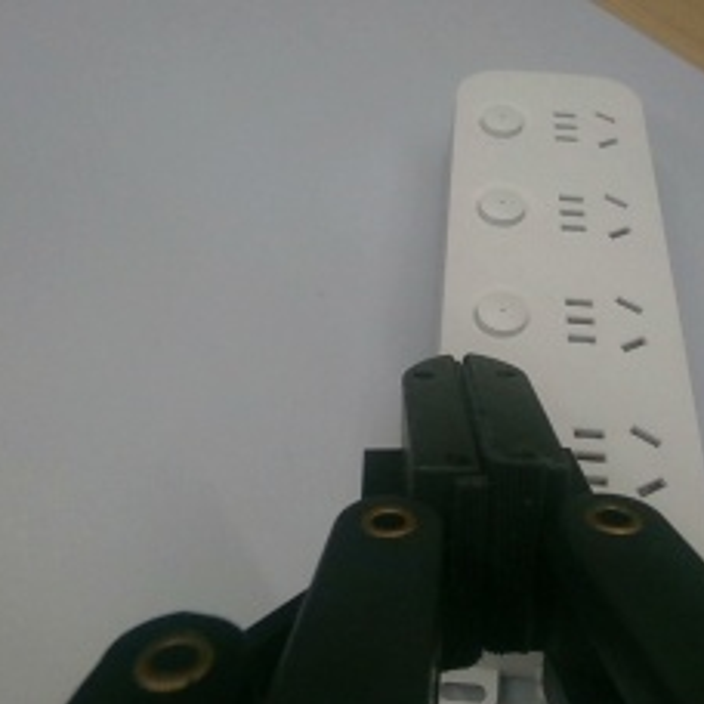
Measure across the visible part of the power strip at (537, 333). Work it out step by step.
Actual size ~ 6.9 cm
Opposite edges: (440, 350), (677, 309)
Apparent size = sqrt((677 - 440)**2 + (350 - 309)**2) = 241 px
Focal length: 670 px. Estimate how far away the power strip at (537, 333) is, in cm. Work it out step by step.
Distance from the camera = focal length * actual size / apparent size = 670 * 6.9 / 241 = 19.2 cm
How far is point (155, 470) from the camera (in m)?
0.195
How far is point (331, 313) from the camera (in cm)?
22.7
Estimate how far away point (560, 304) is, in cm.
19.0
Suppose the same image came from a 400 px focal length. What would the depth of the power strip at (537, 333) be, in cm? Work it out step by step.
Distance from the camera = focal length * actual size / apparent size = 400 * 6.9 / 241 = 11.5 cm
